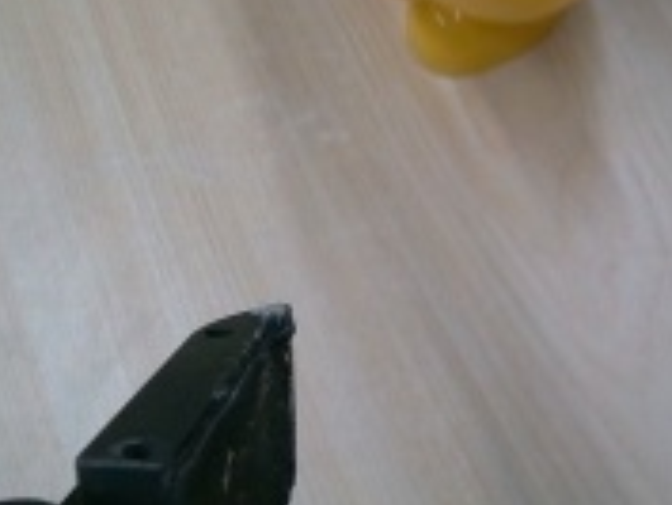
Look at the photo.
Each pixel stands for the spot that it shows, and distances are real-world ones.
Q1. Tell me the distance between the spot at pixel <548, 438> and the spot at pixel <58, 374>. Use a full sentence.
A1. distance from the spot at pixel <548, 438> to the spot at pixel <58, 374> is roughly 119 mm

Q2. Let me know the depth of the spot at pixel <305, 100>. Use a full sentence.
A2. The camera sees the spot at pixel <305, 100> at a depth of 227 mm.

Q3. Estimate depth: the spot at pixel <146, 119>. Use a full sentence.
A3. From the lens, the spot at pixel <146, 119> is about 234 mm away.

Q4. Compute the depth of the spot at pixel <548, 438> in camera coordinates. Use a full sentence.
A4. The scene depth at the spot at pixel <548, 438> is 182 mm.

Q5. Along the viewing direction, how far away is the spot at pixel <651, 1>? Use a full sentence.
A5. The camera sees the spot at pixel <651, 1> at a depth of 220 mm.

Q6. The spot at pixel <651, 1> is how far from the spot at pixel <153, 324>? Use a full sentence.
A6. Between the spot at pixel <153, 324> and the spot at pixel <651, 1>, the distance is 157 mm.

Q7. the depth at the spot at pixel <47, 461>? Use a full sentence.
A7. Looking through the camera, the spot at pixel <47, 461> is about 204 mm away.

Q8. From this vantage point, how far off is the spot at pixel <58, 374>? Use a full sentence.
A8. In this image, the depth of the spot at pixel <58, 374> is roughly 212 mm.

